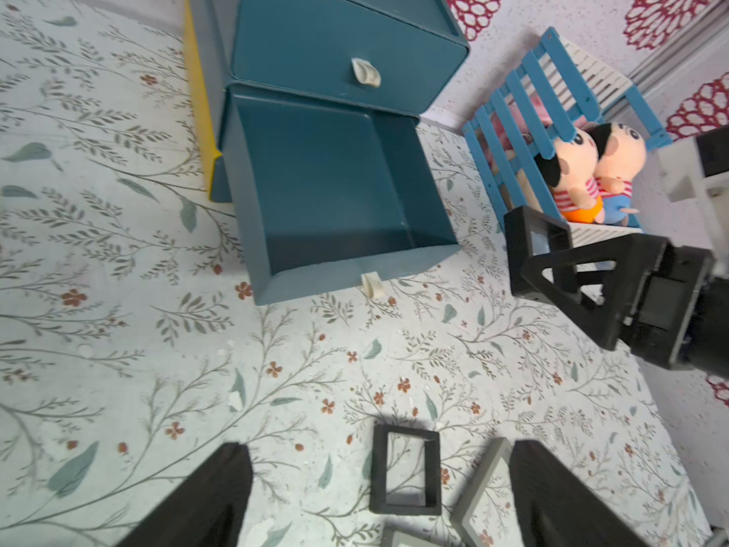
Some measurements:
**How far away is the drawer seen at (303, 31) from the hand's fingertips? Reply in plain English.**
The drawer seen at (303, 31) is located 9.8 in from the end effector's fingertips.

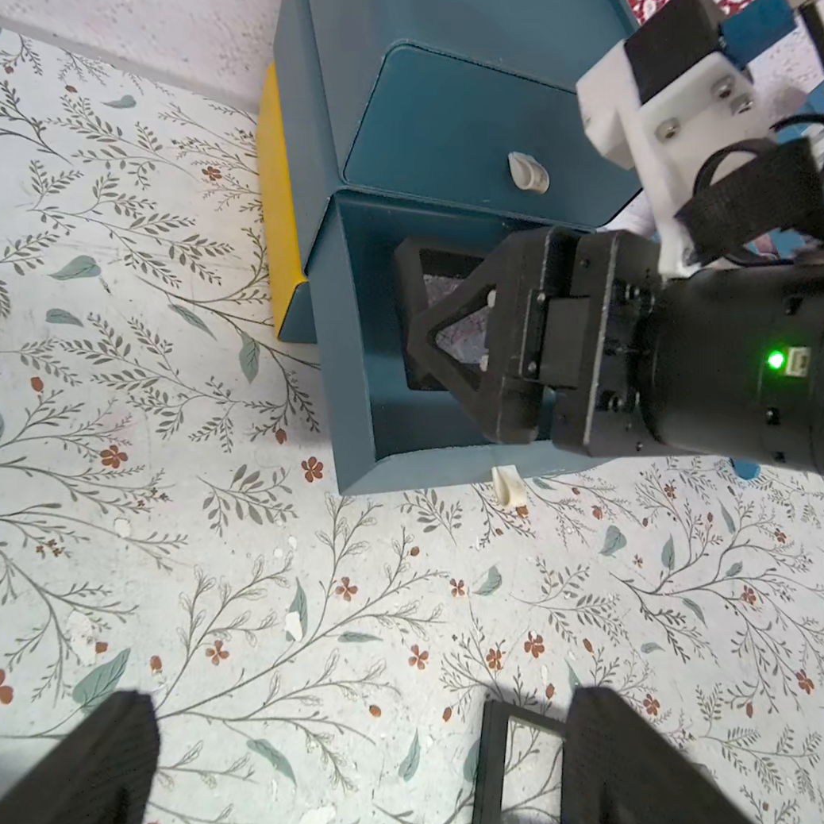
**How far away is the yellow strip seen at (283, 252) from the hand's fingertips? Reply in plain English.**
The yellow strip seen at (283, 252) is located 13.1 in from the end effector's fingertips.

